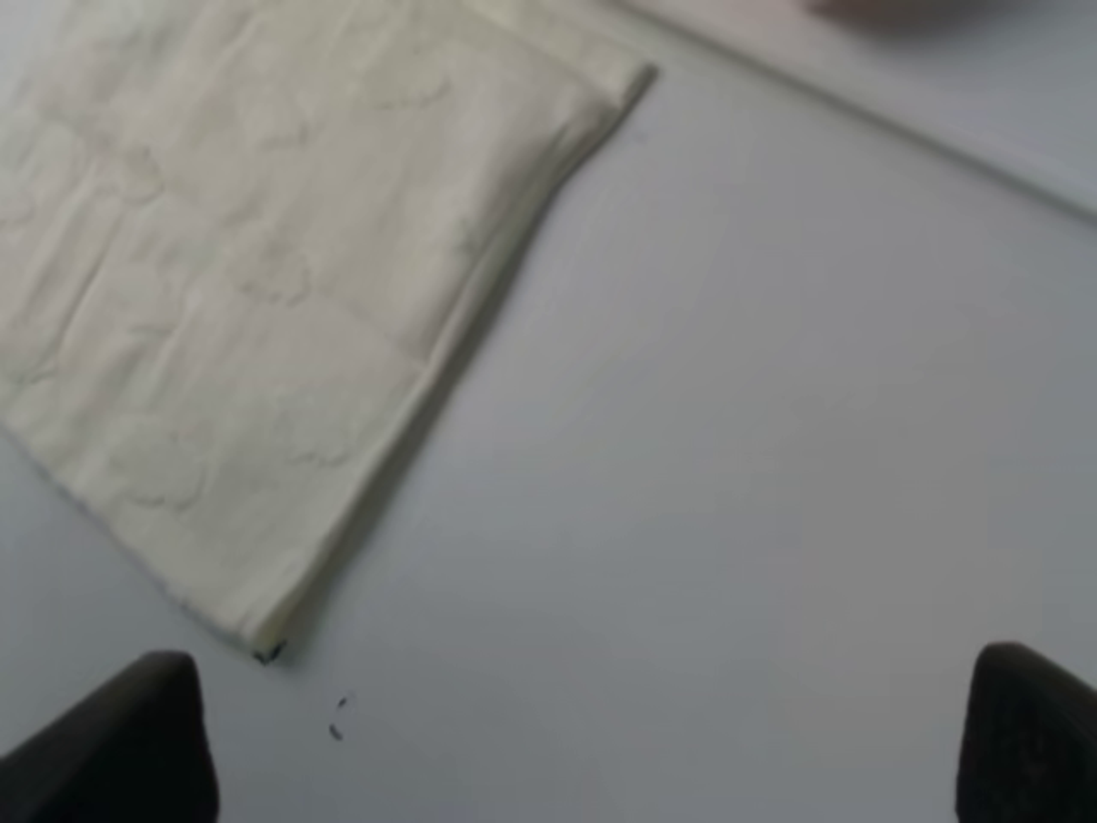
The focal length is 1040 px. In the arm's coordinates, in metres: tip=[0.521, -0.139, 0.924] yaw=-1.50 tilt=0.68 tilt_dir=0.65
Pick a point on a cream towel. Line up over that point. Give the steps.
Cream towel: at (293, 292)
Going straight down, the gripper lands at: (817, 619)
Offset right in the picture ≈ -0.174 m
Offset up in the picture ≈ 0.112 m
Picture right, in the arm's axes = (cos(yaw), sin(yaw)) = (cos(-1.50), sin(-1.50)) = (0.071, -0.997)
Picture up, in the arm's axes = (-sin(yaw), cos(yaw)) = (0.997, 0.071)
Move = offset right × picture right + offset up × picture up = -0.174 × (0.071, -0.997) + 0.112 × (0.997, 0.071) = (0.099, 0.181) m
Target = tip + move = (0.521, -0.139) + (0.099, 0.181) = (0.620, 0.042) m
Length of the move = √(0.099² + 0.181²) = 0.206 m
Lined up before the move (within 0.02 m)? 0.206 ≥ 0.02, so no
